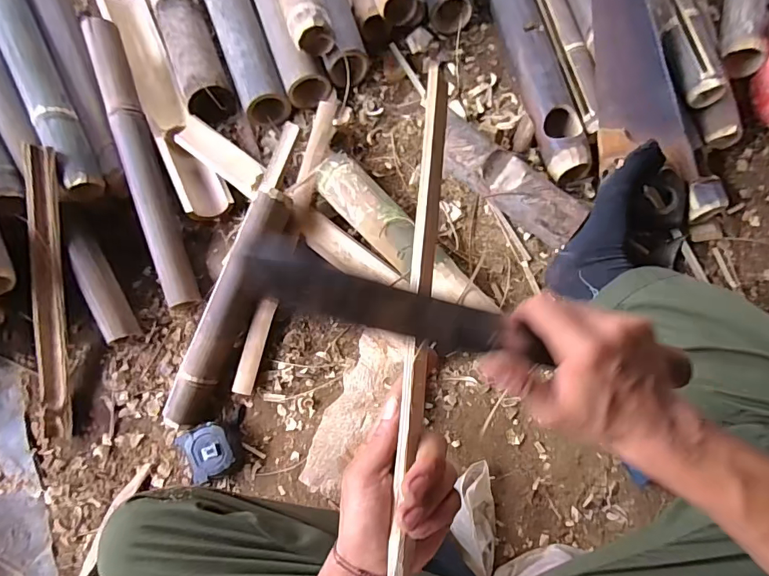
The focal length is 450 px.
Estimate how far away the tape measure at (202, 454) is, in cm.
70.5
